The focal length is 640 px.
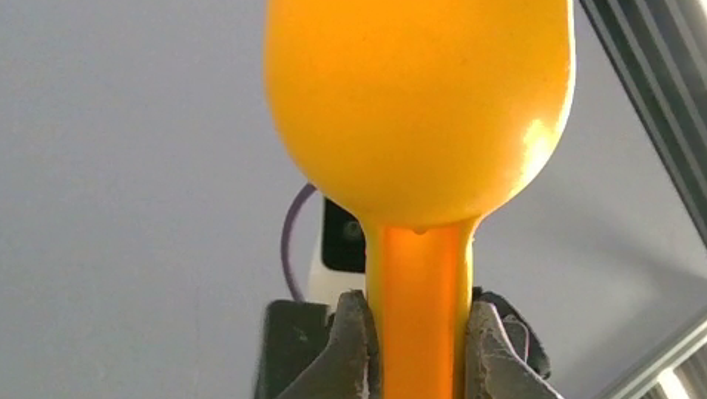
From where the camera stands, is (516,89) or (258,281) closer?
(516,89)

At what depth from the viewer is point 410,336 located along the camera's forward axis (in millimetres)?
110

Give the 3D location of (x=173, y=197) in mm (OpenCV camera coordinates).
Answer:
(-203, -1, 769)

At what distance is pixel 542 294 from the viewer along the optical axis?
2.720 ft

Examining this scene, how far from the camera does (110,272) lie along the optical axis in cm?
75.8

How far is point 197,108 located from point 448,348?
0.702 meters

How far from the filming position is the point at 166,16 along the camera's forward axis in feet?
2.507

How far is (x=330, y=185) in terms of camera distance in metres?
0.112

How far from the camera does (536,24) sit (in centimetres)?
10.6

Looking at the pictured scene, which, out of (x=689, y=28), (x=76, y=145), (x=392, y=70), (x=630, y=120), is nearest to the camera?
(x=392, y=70)

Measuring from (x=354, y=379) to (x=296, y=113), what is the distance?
46mm

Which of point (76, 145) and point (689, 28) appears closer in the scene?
point (76, 145)

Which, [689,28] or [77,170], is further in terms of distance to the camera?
[689,28]

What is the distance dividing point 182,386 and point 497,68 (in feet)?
2.456

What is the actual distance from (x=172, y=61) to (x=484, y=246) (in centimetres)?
43.5

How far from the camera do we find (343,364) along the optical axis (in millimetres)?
100

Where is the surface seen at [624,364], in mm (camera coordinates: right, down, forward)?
(387, 235, 851)

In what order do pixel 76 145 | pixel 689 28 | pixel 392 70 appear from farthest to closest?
pixel 689 28, pixel 76 145, pixel 392 70

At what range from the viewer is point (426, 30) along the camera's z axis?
4.09 inches

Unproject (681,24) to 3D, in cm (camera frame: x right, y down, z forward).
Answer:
(109.1, -58.8, 201.9)

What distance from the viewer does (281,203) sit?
0.791m

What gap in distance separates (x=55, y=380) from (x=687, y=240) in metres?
0.839

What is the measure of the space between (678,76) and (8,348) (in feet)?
6.883
